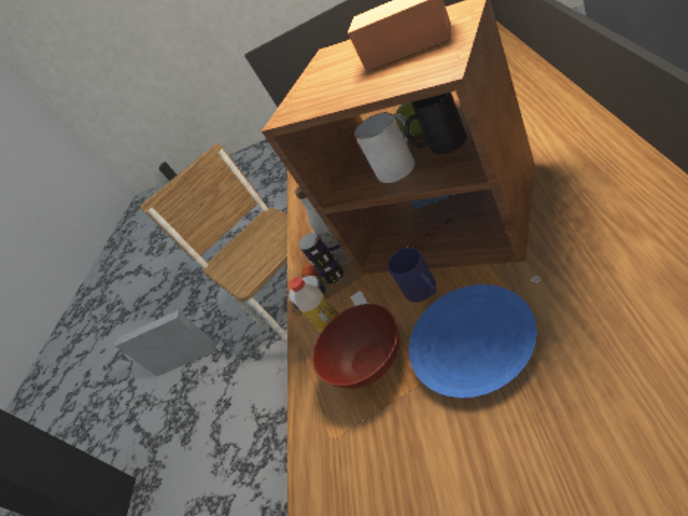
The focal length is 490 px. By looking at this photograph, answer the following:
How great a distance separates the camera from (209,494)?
200.5cm

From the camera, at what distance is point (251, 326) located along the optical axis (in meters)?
2.594

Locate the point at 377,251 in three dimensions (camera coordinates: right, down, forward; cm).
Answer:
(8.3, -1.6, 118.0)

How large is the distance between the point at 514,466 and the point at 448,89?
58.2cm

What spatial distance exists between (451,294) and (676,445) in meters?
0.455

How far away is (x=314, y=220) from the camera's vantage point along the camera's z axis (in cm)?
114.4

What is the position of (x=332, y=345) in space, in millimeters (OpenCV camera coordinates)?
(-23, 180, 1014)

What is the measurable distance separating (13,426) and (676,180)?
7.214ft

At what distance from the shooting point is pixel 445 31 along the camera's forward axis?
2.677ft

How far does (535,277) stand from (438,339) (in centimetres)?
22.6

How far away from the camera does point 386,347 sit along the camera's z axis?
0.982 metres

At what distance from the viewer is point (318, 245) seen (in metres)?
1.130

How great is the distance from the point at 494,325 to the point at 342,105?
48.6 cm

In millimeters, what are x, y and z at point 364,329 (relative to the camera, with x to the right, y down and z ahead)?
(44, 149, 1023)

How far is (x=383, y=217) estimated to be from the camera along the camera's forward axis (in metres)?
1.261

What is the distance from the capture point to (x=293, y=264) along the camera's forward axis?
4.382 ft

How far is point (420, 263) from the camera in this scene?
0.978 m

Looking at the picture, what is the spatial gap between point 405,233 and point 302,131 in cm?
35.2
